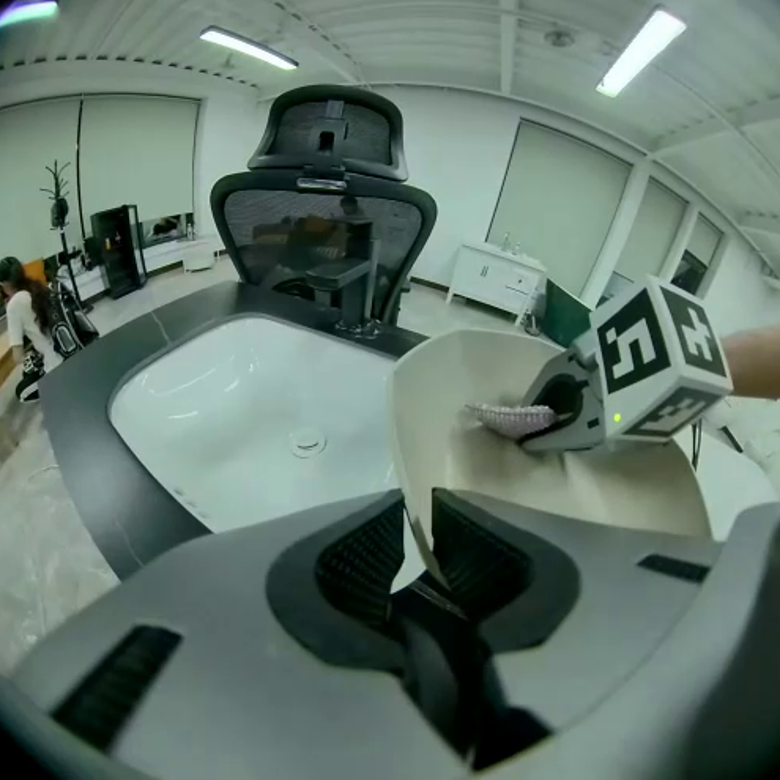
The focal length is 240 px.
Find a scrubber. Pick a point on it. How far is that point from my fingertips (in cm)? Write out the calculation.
Where the fingertips would meet: pixel (434, 484), depth ~ 11.0 cm
Scrubber: pixel (511, 418), depth ~ 21.4 cm
Ahead = object depth - fingertip depth = 21.4 - 11.0 = 10.4 cm
Right of the fingertips ~ 8.0 cm
Down from the fingertips ~ -1.3 cm
Straight-line distance = sqrt(ahead**2 + right**2 + down**2) = sqrt(10.4**2 + 8.0**2 + (-1.3)**2) = 13.2 cm
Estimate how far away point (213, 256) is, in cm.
262.8
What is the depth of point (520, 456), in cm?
21.3
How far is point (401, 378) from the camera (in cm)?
16.5
